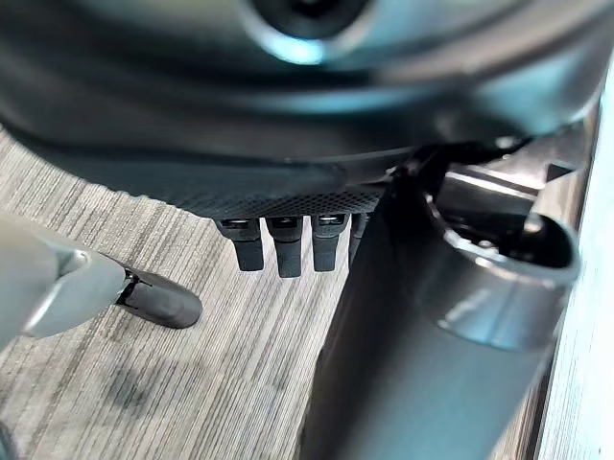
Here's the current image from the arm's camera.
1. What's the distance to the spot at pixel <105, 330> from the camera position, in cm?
That's 51.0 cm.
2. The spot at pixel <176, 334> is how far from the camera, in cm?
53.1 cm.
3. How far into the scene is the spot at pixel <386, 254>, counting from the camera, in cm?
It's about 6.4 cm away.
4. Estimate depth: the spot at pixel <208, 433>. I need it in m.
Maybe 0.514 m.
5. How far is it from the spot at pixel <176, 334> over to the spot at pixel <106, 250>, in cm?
Just about 19.8 cm.
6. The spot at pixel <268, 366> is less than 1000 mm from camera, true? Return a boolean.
True
